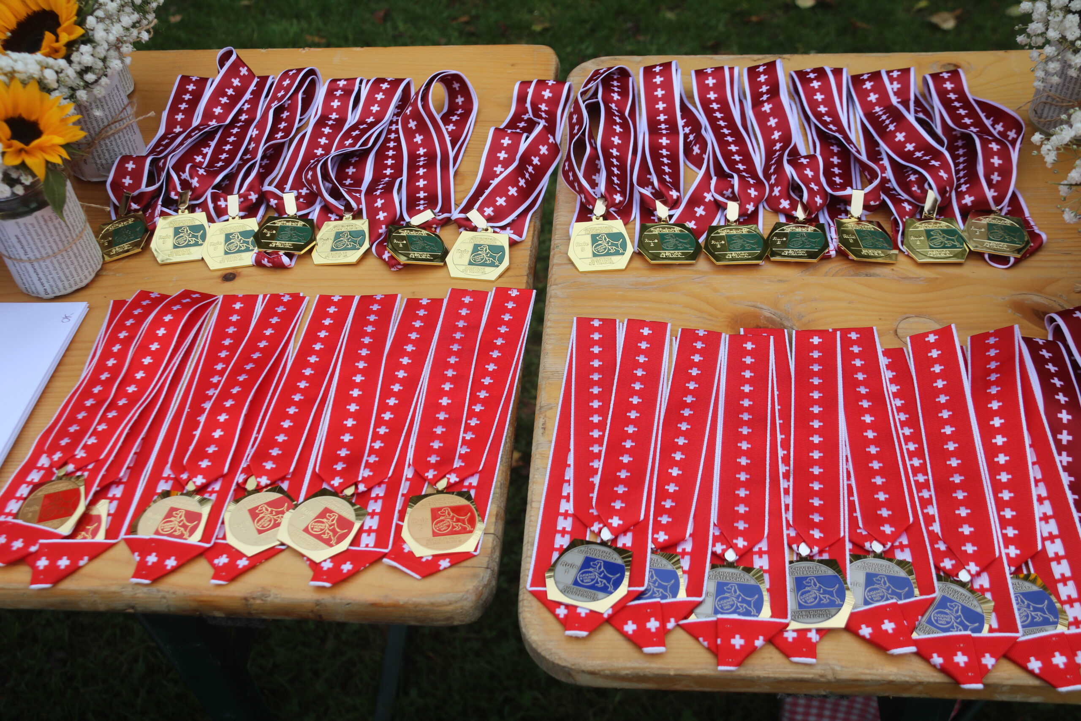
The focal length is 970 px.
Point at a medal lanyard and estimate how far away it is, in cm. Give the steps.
Location: (954, 451)
Edge pixels: (932, 332), (975, 574)
Apparent size = √((975 − 932)² + (574 − 332)²) = 246 px
Real size ≈ 15.2 cm
Depth = focal length × real size / apparent size = 970 × 15.2 / 246 = 59.9 cm
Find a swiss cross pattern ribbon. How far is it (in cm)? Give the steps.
Location: (1006, 437)
Edge pixels: (990, 333), (1020, 564)
Apparent size = √((1020 − 990)² + (564 − 333)²) = 233 px
Real size ≈ 14.5 cm
Depth = focal length × real size / apparent size = 970 × 14.5 / 233 = 60.4 cm
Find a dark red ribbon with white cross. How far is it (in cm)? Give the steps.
Location: (981, 153)
Edge pixels: (945, 72), (1025, 257)
Apparent size = √((1025 − 945)² + (257 − 72)²) = 202 px
Real size ≈ 16.0 cm
Depth = focal length × real size / apparent size = 970 × 16.0 / 202 = 76.8 cm
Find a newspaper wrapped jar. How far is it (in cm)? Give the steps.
Location: (107, 131)
Edge pixels: (93, 180), (124, 66)
Apparent size = √((124 − 93)² + (180 − 66)²) = 118 px
Real size ≈ 9.7 cm
Depth = focal length × real size / apparent size = 970 × 9.7 / 118 = 79.7 cm
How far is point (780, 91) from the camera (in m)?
0.829
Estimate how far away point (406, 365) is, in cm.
66.7
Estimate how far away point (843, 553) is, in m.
0.565
